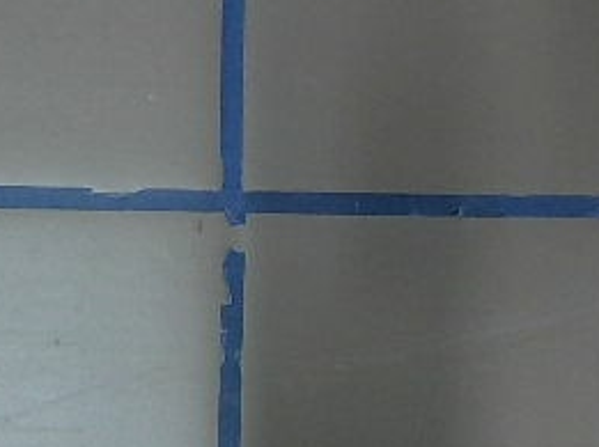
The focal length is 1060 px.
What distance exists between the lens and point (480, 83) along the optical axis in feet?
1.58

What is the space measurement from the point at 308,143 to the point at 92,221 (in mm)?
102

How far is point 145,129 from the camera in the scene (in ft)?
1.54

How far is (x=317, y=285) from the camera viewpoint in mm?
480

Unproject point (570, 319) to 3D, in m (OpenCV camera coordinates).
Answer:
(0.122, 0.044, 0.489)

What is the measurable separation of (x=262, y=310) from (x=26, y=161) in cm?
12.5

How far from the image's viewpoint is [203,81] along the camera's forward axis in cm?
47.1

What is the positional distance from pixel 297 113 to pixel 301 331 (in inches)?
3.85

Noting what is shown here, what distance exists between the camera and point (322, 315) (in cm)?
48.0

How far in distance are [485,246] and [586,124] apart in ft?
0.23

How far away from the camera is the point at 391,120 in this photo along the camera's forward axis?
479mm

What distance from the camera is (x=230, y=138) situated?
1.553ft

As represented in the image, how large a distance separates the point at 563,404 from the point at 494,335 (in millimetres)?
45

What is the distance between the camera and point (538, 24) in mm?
482

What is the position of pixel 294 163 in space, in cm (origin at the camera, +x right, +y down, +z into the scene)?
(-0.2, -2.7, 47.6)

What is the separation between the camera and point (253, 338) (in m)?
0.48

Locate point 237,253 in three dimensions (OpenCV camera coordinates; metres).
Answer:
(-0.028, 0.013, 0.476)

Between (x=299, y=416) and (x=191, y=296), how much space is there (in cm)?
7.3
